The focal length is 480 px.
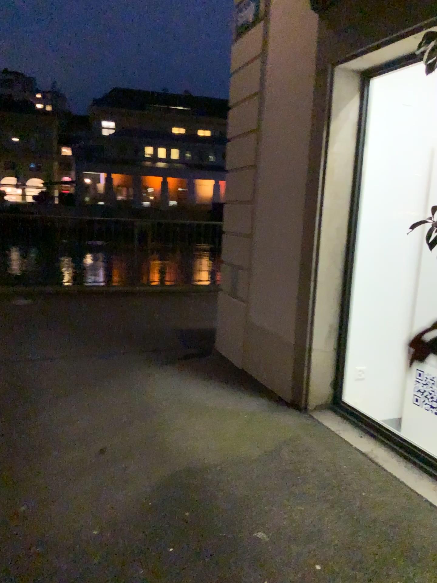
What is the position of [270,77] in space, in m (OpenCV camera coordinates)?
(0.40, -1.55, 3.62)

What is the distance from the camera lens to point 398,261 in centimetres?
339

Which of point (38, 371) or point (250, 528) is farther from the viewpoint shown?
point (38, 371)

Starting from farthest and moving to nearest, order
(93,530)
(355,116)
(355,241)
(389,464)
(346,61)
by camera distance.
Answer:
(355,241) > (355,116) > (346,61) > (389,464) > (93,530)

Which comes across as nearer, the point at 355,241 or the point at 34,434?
the point at 34,434

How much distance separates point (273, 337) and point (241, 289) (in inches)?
24.6

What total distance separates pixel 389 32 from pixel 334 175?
2.73 feet

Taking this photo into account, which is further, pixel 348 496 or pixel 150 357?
pixel 150 357

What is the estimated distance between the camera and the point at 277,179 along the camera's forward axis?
137 inches

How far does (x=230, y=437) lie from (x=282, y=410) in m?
0.55

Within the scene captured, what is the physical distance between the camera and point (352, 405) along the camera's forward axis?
3.41 meters

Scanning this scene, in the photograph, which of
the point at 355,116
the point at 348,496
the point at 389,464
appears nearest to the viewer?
the point at 348,496

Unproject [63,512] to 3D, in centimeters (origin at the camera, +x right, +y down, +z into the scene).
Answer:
(-68, 101, 216)

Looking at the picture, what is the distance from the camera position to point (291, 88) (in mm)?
3326

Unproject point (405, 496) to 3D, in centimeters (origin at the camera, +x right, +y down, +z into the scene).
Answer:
(88, 99, 227)

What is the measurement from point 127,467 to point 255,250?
6.56 feet

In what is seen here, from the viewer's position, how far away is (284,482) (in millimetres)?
2387

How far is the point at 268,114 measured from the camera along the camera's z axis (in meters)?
3.61

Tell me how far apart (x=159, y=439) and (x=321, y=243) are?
154 cm

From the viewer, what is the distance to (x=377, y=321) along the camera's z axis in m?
3.41

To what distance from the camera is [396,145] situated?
10.6ft

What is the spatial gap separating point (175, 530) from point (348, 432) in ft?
4.21

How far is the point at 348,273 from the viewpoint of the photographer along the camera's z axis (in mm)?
3207
